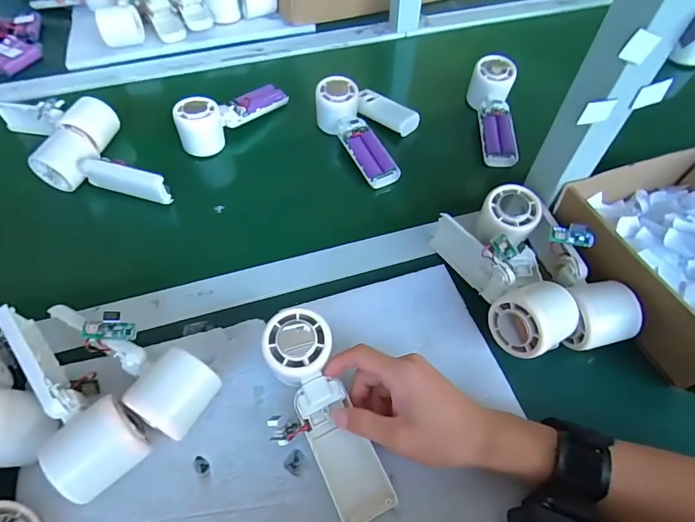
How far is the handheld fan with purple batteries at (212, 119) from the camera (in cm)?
56.2
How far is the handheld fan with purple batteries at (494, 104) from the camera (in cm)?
56.9
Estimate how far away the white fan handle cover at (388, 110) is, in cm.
58.1
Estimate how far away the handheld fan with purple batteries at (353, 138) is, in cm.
54.5
